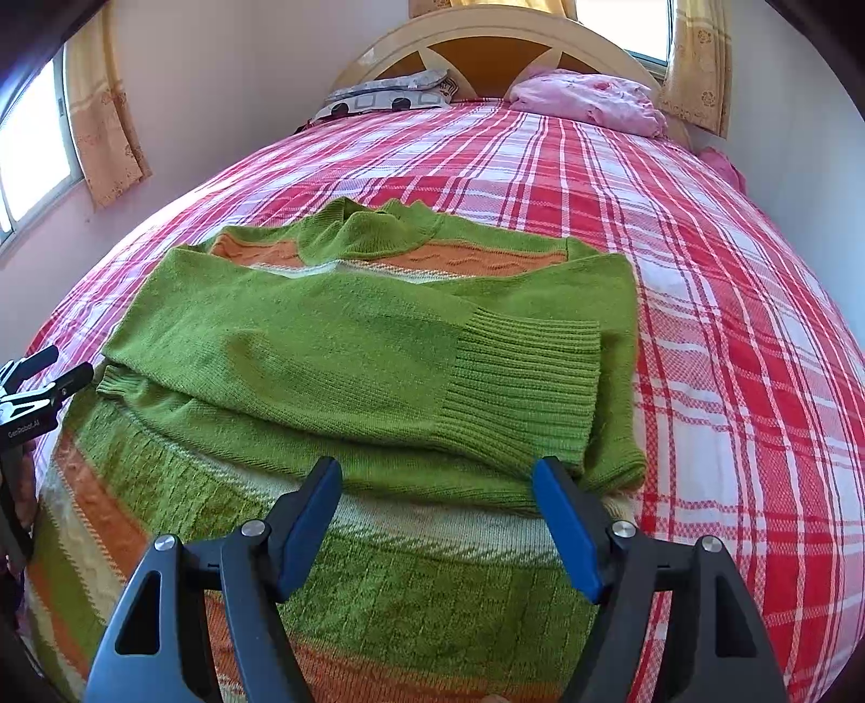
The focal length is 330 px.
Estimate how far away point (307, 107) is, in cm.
133.8
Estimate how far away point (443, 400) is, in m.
0.129
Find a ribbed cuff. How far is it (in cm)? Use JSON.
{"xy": [520, 391], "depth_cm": 12.7}
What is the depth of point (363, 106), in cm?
101.7
